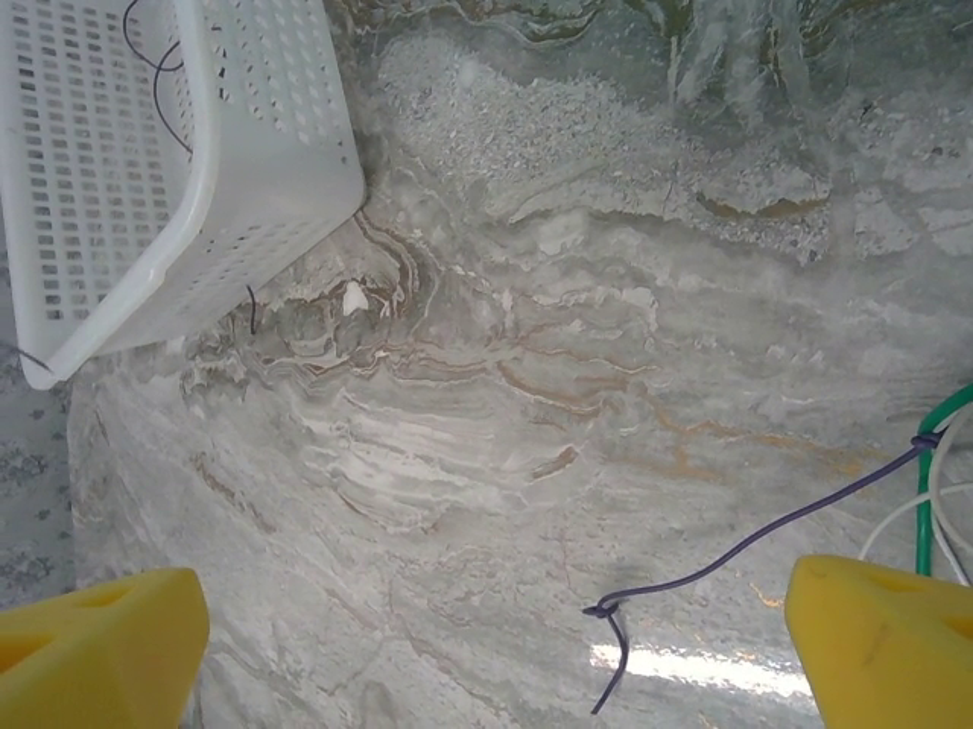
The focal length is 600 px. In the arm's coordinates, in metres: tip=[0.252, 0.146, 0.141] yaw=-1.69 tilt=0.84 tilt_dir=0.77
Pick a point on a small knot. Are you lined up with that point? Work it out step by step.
Small knot: pixel (599, 611)
Where the gripper would land if lowered vertically: (756, 485)
Gap right in the image ≈ -0.057 m
Gap up in the image ≈ -0.051 m
Image right, in the arm's axes = (cos(yaw), sin(yaw)) = (cos(-1.69), sin(-1.69)) = (-0.119, -0.993)
Image up, in the arm's axes = (-sin(yaw), cos(yaw)) = (0.993, -0.119)
Move = gap right × image right + gap up × image up = -0.057 × (-0.119, -0.993) + (-0.051) × (0.993, -0.119) = (-0.044, 0.063) m
Target = tip + move = (0.252, 0.146) + (-0.044, 0.063) = (0.208, 0.209) m
Distance to move = √((-0.044)² + 0.063²) = 0.077 m
Lined up (within 0.02 m)? 0.077 ≥ 0.02, so no
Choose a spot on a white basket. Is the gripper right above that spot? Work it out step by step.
White basket: pixel (163, 243)
Where the gripper would land if lowered vertically: (756, 485)
Gap right in the image ≈ -0.176 m
Gap up in the image ≈ 0.091 m
Image right, in the arm's axes = (cos(yaw), sin(yaw)) = (cos(-1.69), sin(-1.69)) = (-0.119, -0.993)
Image up, in the arm's axes = (-sin(yaw), cos(yaw)) = (0.993, -0.119)
Move = gap right × image right + gap up × image up = -0.176 × (-0.119, -0.993) + 0.091 × (0.993, -0.119) = (0.111, 0.164) m
Target = tip + move = (0.252, 0.146) + (0.111, 0.164) = (0.363, 0.310) m
Distance to move = √(0.111² + 0.164²) = 0.198 m
Lined up (within 0.02 m)? 0.198 ≥ 0.02, so no
